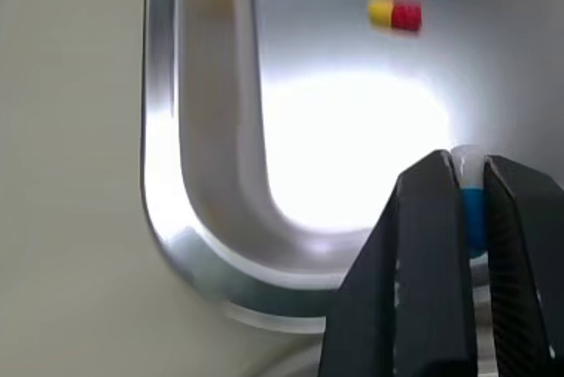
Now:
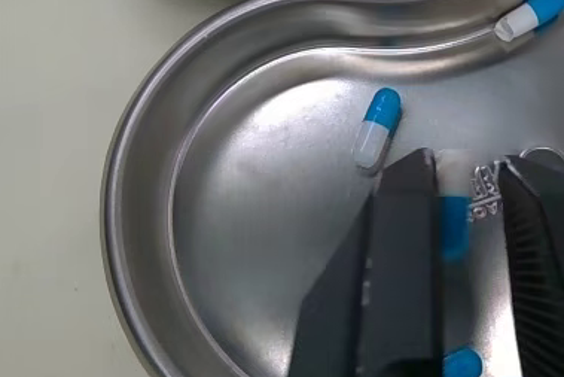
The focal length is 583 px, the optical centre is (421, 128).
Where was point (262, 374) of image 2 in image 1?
out of view
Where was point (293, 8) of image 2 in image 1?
hidden
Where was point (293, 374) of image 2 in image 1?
on the gripper
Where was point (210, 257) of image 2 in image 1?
out of view
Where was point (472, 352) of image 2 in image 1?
out of view
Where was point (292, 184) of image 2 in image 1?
out of view
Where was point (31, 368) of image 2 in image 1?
out of view
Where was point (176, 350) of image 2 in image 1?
out of view
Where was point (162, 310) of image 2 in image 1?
out of view
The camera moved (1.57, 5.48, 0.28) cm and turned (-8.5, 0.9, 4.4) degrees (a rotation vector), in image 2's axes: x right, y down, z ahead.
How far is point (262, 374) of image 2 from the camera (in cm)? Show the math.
Same point in image 1: out of view, so can't triangulate
Depth ≈ 13.5 cm
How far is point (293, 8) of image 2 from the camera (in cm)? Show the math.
Same point in image 1: hidden, so can't triangulate
Depth ≈ 14.2 cm
